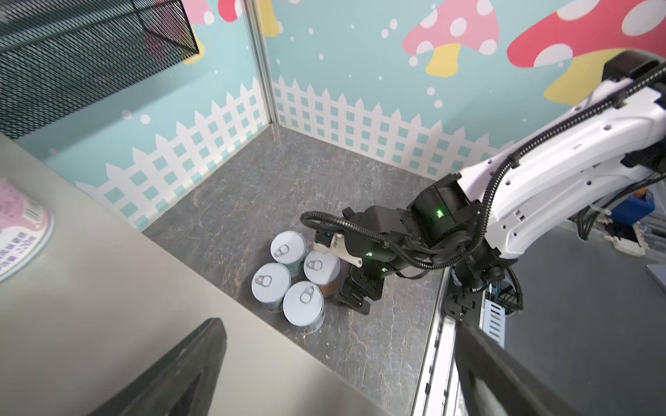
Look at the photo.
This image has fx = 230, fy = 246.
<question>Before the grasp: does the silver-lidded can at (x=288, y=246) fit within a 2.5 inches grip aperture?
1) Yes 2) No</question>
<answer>2</answer>
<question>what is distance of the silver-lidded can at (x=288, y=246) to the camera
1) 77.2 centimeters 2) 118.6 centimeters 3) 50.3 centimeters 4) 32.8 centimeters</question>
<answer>3</answer>
